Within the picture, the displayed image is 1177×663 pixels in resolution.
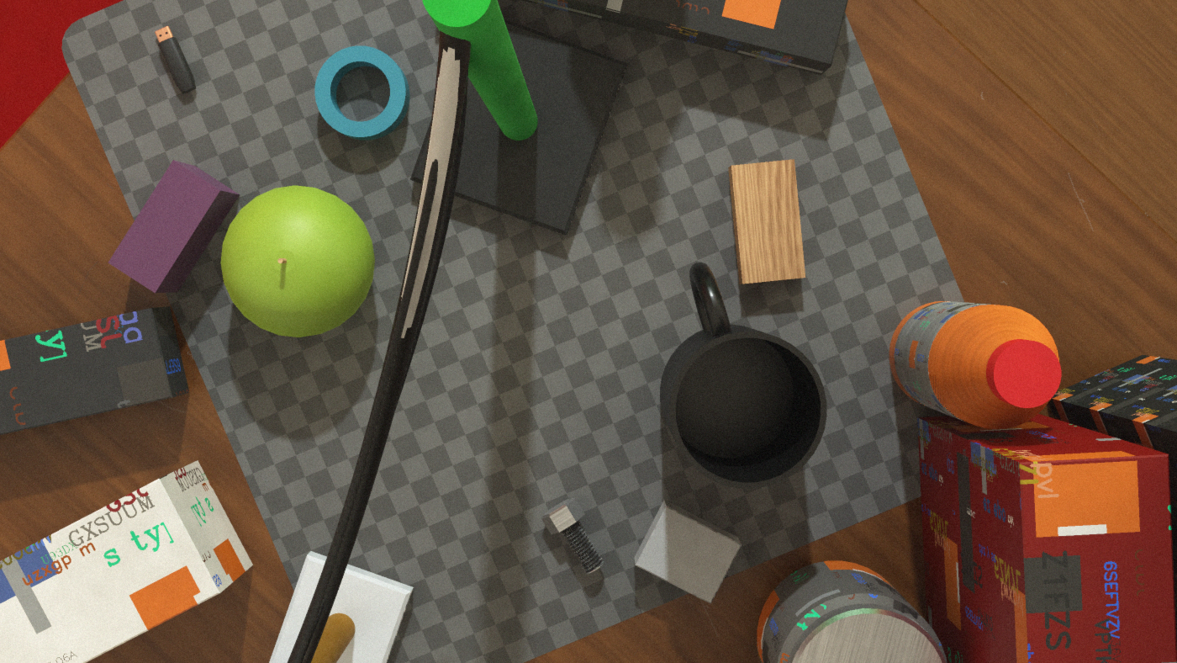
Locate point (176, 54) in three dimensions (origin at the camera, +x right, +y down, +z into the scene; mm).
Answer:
(-223, -149, 826)

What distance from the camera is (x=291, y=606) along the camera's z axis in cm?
83.0

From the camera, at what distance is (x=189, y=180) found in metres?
0.792

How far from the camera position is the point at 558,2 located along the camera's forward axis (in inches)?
31.81

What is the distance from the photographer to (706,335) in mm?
784

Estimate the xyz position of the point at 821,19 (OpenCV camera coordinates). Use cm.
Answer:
(12.1, -16.2, 79.4)

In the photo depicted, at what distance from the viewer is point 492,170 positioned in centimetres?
82.0

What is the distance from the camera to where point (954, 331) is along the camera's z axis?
2.365 ft

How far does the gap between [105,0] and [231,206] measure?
0.854m

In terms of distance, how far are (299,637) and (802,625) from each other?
243 millimetres

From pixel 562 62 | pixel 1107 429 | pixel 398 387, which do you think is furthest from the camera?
pixel 562 62

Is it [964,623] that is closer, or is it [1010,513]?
[1010,513]

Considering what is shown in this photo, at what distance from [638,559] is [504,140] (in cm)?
23.6

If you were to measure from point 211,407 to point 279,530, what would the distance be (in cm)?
7.7

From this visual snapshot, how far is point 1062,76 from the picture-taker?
174.2 centimetres

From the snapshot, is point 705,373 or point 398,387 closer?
point 398,387

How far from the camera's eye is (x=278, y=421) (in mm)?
841

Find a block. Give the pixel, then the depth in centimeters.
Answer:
(767, 221), 81.8 centimeters
